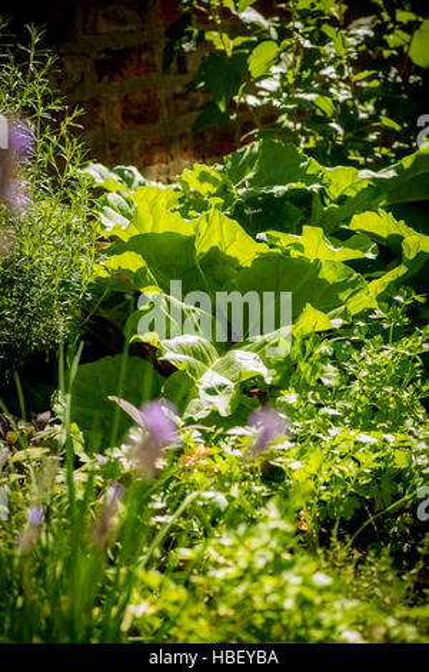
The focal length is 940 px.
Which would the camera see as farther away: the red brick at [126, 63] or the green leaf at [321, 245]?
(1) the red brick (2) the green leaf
(1)
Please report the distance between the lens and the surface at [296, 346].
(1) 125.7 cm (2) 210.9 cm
(2)
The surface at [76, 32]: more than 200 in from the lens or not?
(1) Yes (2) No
(2)
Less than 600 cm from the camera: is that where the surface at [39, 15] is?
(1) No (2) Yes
(2)
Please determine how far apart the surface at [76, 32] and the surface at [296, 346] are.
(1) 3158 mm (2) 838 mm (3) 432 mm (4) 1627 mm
(4)
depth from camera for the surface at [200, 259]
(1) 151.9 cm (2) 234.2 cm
(2)
